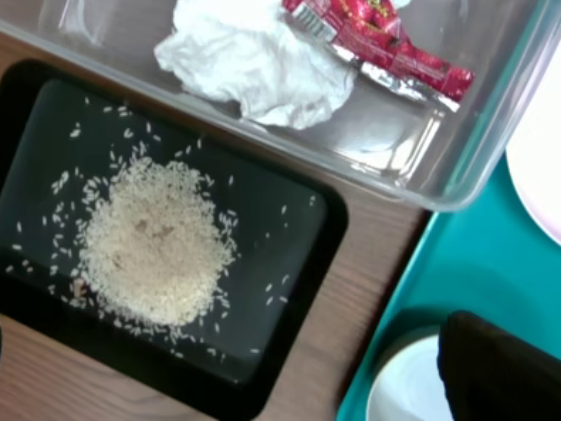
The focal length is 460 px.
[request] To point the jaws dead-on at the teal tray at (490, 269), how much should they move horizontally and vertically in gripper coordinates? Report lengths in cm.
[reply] right: 19.8, down: 14.4
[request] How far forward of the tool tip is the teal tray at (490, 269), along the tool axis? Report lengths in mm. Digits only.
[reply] 199
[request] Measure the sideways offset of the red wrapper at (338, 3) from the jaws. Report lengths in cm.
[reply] right: 8.0
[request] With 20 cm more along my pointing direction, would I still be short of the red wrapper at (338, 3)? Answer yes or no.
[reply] Yes
